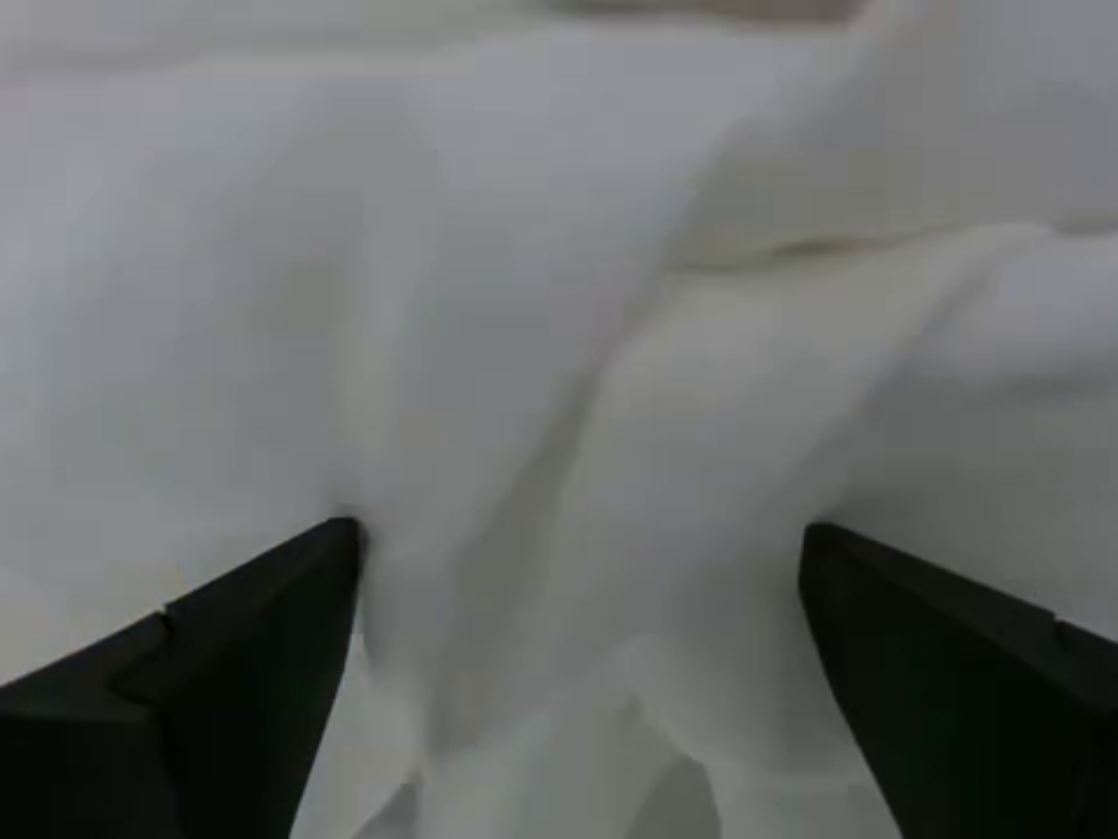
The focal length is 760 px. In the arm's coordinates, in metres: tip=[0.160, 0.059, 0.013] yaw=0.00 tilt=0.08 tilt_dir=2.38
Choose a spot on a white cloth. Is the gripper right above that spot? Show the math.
White cloth: pixel (469, 586)
Spot straight below the gripper: (585, 552)
Offset right in the image: about -0.018 m
Offset up in the image: about -0.007 m
Image right, in the arm's axes = (cos(yaw), sin(yaw)) = (cos(0.00), sin(0.00)) = (1.000, 0.000)
Image up, in the arm's axes = (-sin(yaw), cos(yaw)) = (0.000, 1.000)
Move = offset right * image right + offset up * image up = -0.018 * (1.000, 0.000) + (-0.007) * (0.000, 1.000) = (-0.018, -0.007) m
New position = tip + move = (0.160, 0.059) + (-0.018, -0.007) = (0.142, 0.052) m
Length of the move = sqrt((-0.018)^2 + (-0.007)^2) = 0.019 m
Lined up (within 0.02 m)? 0.019 < 0.02, so yes
